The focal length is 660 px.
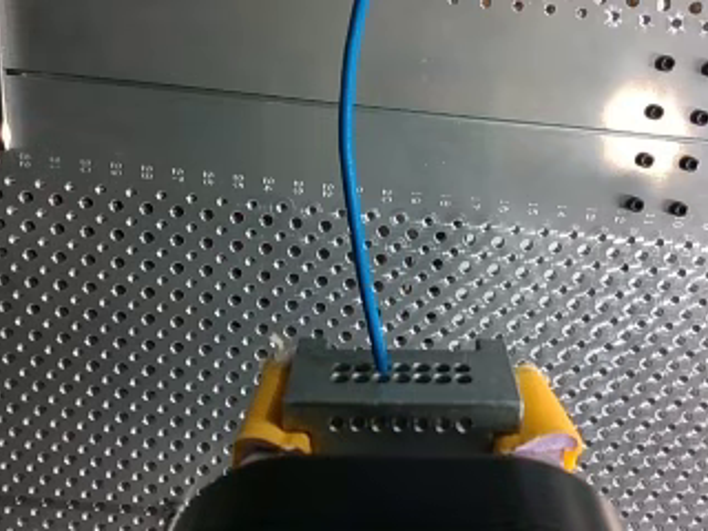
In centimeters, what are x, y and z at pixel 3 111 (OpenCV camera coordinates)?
(-22.3, -9.8, 44.4)

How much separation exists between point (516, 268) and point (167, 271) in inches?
9.58

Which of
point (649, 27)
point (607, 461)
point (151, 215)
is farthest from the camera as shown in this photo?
point (607, 461)

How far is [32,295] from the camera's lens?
1.582 ft

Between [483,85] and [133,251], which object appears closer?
[483,85]

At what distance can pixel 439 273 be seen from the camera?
1.519 ft

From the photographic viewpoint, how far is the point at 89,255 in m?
0.48

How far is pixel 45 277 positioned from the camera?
0.48 metres

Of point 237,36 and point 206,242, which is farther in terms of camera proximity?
point 206,242

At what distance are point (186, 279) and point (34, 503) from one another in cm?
22.7

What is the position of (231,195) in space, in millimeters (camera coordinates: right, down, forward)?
(-82, -47, 455)

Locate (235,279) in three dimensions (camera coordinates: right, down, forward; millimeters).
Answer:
(-83, 10, 472)

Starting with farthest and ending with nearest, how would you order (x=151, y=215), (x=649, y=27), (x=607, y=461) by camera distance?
(x=607, y=461) → (x=151, y=215) → (x=649, y=27)

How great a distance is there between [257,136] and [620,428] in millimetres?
339

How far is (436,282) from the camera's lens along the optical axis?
465 millimetres

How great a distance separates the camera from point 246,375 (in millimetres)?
492

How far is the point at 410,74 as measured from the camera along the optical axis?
0.43 metres

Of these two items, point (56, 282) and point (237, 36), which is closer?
point (237, 36)

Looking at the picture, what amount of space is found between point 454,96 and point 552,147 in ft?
0.24

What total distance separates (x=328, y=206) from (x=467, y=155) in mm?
99

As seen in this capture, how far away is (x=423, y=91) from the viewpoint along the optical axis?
0.43 metres

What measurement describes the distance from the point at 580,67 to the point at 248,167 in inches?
8.80

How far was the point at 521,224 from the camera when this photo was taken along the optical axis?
450mm
